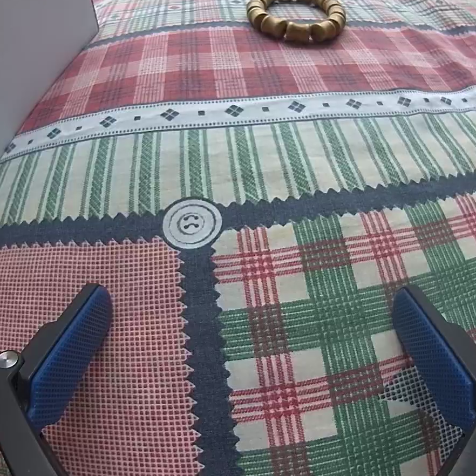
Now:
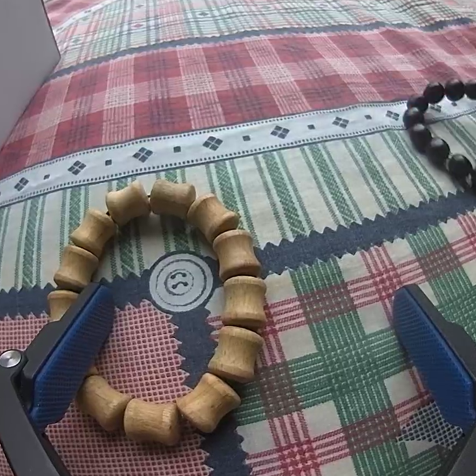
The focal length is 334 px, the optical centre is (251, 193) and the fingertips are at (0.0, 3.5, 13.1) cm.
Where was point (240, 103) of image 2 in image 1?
[263, 79]
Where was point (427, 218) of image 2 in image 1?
[426, 194]
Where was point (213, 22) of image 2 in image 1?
[245, 10]
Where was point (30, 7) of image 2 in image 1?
out of view
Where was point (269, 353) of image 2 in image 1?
[264, 295]
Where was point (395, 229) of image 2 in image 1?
[395, 199]
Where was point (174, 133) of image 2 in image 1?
[200, 99]
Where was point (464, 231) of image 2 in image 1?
[461, 210]
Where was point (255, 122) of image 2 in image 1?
[274, 96]
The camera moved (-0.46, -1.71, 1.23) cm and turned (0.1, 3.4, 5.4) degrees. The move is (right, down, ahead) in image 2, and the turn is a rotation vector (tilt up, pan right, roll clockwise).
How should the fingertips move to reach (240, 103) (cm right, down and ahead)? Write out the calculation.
In image 1: (263, 79)
Lens distortion: too large to triangulate
Depth by eye ≈ 17.2 cm
Right of the camera ≈ -0.5 cm
Down from the camera ≈ -4.8 cm
Offset = (right, down, depth) - fingertips = (-0.5, -4.8, 17.2) - (0.0, 3.5, 13.1) = (-0.5, -8.3, 4.1) cm
Between the fingers? no
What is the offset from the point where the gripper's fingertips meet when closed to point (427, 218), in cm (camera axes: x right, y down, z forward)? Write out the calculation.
In image 1: (426, 194)
Lens distortion: too large to triangulate
Depth by eye ≈ 12.8 cm
Right of the camera ≈ 7.5 cm
Down from the camera ≈ 1.1 cm
Offset = (right, down, depth) - fingertips = (7.5, 1.1, 12.8) - (0.0, 3.5, 13.1) = (7.5, -2.4, -0.3) cm
Between the fingers? no
